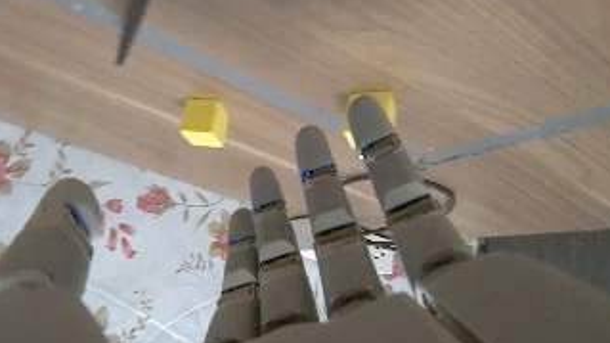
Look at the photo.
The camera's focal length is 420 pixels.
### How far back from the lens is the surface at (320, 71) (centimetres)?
22.6 centimetres

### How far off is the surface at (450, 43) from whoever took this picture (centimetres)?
19.4 centimetres

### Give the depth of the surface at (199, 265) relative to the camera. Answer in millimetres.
552 millimetres

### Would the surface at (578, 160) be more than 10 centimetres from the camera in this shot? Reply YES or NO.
YES

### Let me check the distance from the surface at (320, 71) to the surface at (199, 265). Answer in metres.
0.394 metres

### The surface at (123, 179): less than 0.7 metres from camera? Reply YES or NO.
YES

